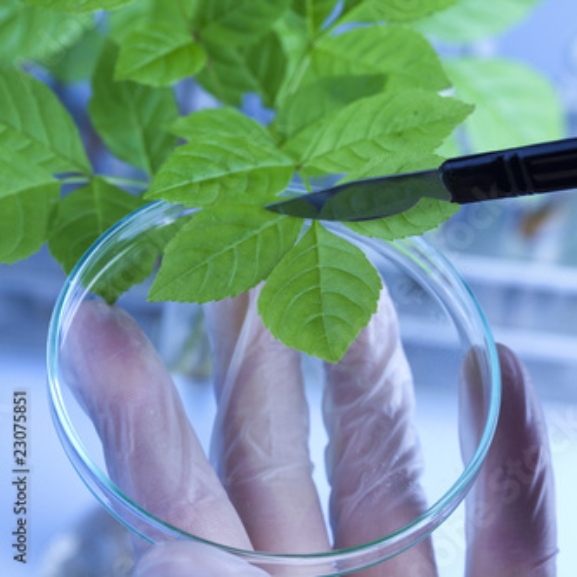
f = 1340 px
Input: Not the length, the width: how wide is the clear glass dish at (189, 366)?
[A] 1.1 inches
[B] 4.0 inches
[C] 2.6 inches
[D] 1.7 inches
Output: B
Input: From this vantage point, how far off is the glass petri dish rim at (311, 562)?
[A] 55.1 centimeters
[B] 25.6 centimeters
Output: B
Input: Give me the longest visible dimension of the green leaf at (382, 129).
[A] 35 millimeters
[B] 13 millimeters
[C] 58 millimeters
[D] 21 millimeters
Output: A
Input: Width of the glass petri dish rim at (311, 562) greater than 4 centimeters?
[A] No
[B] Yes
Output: B
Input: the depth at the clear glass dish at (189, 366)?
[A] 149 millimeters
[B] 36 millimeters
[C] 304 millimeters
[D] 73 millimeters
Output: C
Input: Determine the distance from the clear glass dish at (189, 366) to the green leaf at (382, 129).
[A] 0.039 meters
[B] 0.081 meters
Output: B
